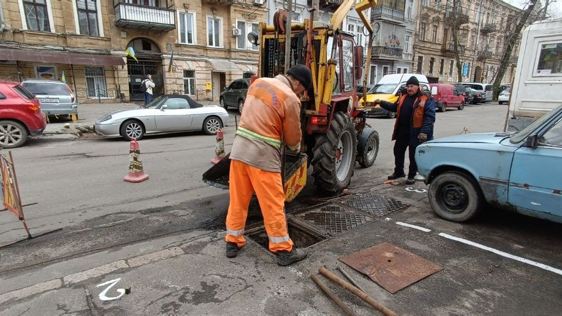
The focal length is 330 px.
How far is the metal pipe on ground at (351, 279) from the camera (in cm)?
304.5
